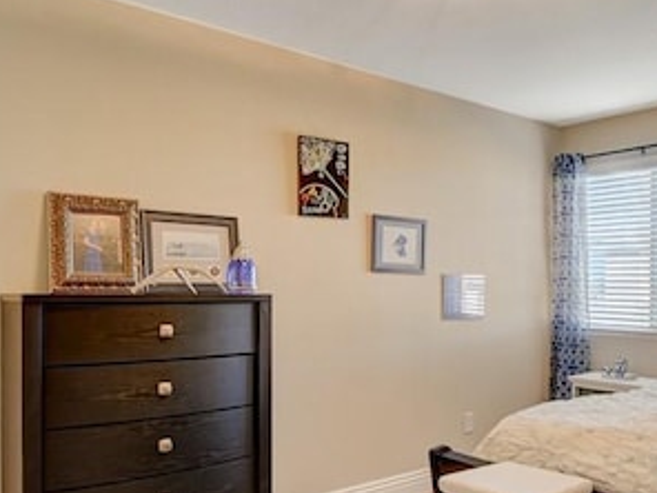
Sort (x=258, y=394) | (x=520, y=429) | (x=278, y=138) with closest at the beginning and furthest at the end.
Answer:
(x=520, y=429)
(x=258, y=394)
(x=278, y=138)

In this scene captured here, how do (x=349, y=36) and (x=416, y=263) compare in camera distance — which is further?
(x=416, y=263)

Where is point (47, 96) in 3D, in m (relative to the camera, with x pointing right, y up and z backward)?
(-1.08, 0.58, -2.90)

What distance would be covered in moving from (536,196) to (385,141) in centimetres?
143

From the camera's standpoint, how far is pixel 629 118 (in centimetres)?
428

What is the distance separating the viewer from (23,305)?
240 centimetres

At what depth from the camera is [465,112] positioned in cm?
423

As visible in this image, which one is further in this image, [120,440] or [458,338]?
[458,338]

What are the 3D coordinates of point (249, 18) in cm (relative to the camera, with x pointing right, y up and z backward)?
(-32, 101, -313)

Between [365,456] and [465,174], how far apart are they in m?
1.86

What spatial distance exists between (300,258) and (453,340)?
124 cm

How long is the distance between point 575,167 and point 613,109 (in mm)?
482

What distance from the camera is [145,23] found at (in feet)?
10.2

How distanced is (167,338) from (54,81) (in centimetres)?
114

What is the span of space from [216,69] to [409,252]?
1.44 metres

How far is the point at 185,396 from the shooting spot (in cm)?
268

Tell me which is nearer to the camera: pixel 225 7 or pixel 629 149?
pixel 225 7

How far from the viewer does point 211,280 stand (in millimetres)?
3117

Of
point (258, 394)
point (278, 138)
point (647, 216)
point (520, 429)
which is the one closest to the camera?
point (520, 429)

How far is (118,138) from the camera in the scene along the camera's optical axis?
304cm

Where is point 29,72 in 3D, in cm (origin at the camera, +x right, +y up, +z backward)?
(-113, 67, -286)

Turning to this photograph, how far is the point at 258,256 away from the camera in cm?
336

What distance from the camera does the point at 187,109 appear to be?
10.5 feet
